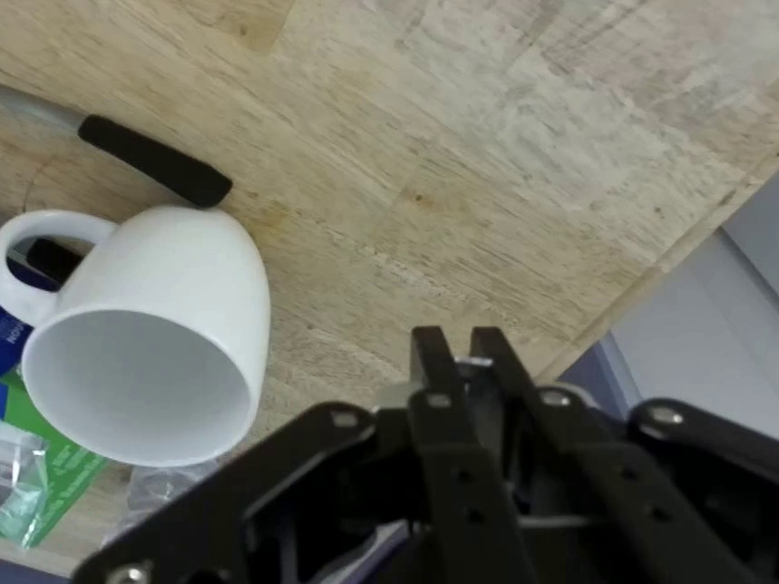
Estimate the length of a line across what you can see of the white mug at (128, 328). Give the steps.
Actual span: about 10.7 cm
Edge pixels: (125, 221), (133, 464)
Apparent span = sqrt((133 - 125)^2 + (464 - 221)^2) = 243 px
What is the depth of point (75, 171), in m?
0.332
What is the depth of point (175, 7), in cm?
28.2
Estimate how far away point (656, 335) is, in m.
0.713
